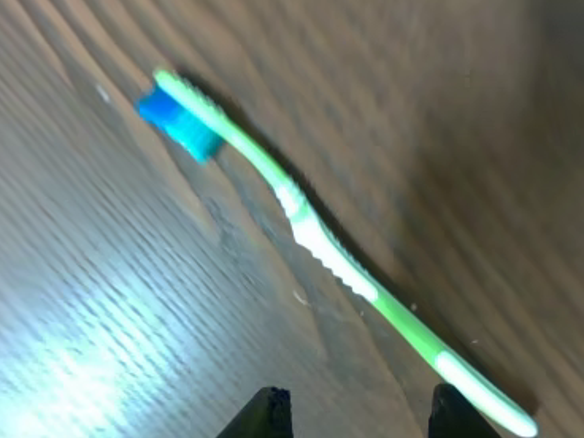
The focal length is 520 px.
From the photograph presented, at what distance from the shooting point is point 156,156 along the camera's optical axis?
0.629 ft

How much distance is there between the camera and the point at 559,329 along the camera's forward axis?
0.19 metres

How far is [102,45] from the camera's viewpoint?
191mm

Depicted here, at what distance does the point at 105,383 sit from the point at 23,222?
0.07 m

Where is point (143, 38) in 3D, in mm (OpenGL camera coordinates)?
(-52, 64, -190)

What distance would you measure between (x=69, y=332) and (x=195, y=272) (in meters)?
0.05

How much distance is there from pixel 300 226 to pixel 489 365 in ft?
0.30

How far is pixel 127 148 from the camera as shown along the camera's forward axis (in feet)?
0.63

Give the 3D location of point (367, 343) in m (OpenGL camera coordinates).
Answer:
(0.029, -0.047, -0.191)

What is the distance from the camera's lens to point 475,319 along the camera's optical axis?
189 mm

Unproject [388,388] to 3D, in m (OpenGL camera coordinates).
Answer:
(0.037, -0.064, -0.191)

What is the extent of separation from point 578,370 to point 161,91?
18.6 cm

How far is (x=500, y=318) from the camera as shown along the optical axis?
18.8cm

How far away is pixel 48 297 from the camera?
19.6 centimetres

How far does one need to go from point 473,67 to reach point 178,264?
130 millimetres

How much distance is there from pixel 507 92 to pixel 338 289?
96 mm

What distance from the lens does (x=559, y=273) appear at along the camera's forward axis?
18.7cm

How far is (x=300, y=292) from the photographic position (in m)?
0.19
